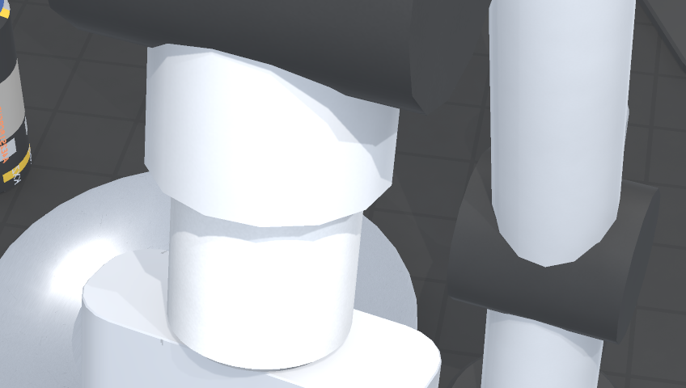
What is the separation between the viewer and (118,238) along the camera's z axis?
1.17 meters

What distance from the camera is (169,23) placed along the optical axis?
41.5 cm

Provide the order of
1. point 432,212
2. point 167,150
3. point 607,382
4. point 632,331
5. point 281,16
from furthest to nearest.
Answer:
1. point 432,212
2. point 632,331
3. point 607,382
4. point 167,150
5. point 281,16

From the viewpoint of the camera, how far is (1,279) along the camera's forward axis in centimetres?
113.0

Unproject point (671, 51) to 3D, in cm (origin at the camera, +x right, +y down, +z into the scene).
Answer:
(23.3, -10.1, 132.5)

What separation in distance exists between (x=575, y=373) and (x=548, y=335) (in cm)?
3.7

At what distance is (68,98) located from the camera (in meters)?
1.29

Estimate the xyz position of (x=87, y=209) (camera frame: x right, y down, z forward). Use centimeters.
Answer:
(-16.1, 1.0, 117.8)

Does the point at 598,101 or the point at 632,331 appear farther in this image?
the point at 632,331

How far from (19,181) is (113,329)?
74.4 centimetres

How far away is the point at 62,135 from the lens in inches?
49.60

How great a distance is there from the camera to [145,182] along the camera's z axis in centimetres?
119.5

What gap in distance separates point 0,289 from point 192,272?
0.68 m

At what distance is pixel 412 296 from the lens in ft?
3.67

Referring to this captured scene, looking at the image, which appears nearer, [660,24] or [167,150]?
[167,150]

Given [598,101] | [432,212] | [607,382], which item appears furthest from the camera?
[432,212]

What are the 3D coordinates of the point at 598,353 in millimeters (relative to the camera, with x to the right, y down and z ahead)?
(134, 84, 978)

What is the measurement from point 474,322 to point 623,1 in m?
0.40

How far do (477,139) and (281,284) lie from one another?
811mm

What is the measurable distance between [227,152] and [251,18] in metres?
0.04

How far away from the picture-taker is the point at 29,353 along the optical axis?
3.597 ft

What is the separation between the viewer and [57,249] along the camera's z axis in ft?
3.80
